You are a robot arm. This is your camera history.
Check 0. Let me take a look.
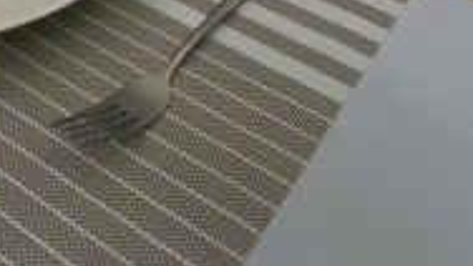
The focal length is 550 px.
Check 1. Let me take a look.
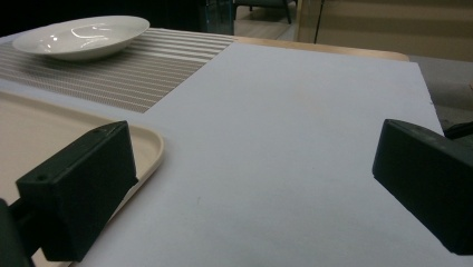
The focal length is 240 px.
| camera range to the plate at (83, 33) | 47.4 centimetres. |
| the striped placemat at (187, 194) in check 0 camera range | 23.2 centimetres. |
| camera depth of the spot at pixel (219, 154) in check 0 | 24.3 centimetres. |
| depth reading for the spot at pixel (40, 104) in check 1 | 27.6 centimetres. |
